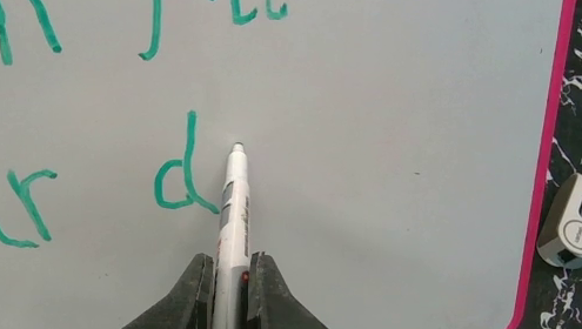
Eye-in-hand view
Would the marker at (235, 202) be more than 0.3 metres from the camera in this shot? no
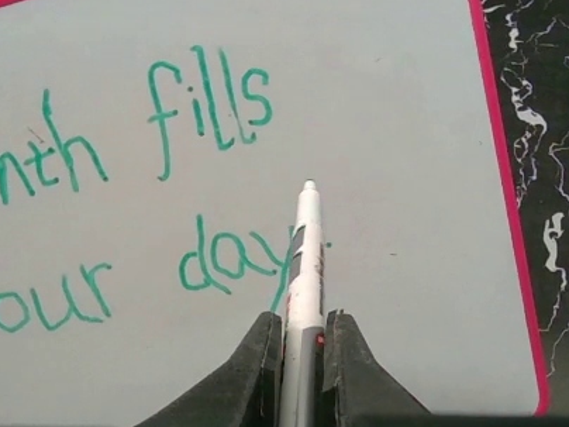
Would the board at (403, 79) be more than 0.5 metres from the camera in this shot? no
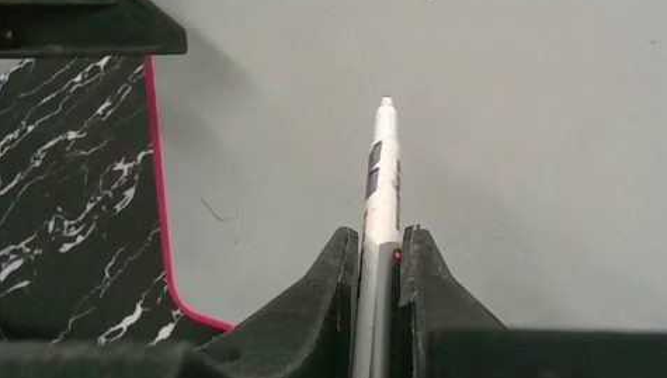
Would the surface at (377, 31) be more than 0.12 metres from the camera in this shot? yes
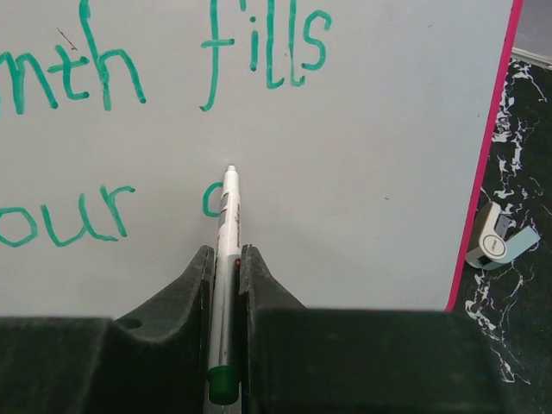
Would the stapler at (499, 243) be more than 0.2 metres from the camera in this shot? yes
